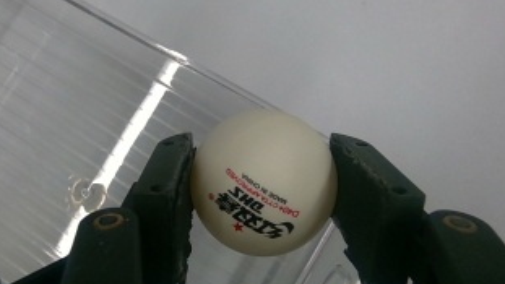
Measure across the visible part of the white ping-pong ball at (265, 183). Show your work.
True span ≈ 3.7 cm
Opposite edges: (192, 183), (336, 183)
Apparent span = 336 - 192 = 144 px
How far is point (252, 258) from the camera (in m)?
0.19
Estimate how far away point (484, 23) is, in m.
0.20
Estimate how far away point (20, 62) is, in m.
0.22
